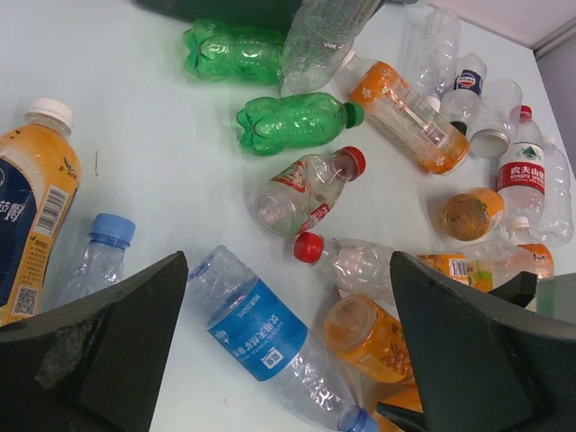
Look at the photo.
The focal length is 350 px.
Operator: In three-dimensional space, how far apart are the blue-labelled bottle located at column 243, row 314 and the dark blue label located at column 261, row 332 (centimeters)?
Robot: 2.0 cm
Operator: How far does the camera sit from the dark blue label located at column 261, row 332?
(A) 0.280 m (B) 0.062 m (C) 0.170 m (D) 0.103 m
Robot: (A) 0.280 m
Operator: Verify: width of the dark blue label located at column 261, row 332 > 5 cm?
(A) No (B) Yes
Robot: (B) Yes
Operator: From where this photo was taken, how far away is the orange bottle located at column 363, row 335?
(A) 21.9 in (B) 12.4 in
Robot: (B) 12.4 in
